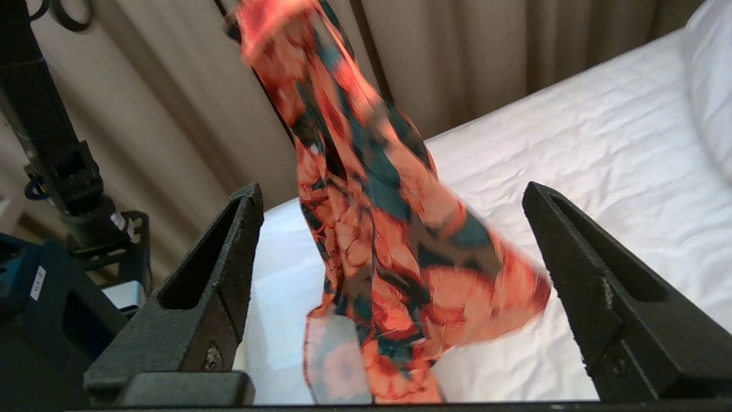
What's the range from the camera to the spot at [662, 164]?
80.9 centimeters

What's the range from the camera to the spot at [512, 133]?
100.1 centimeters

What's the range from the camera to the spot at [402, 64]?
134.7 centimeters

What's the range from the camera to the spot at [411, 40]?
129.5 centimeters

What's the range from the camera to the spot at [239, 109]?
133.6 centimeters

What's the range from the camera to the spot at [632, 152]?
85.2 centimeters

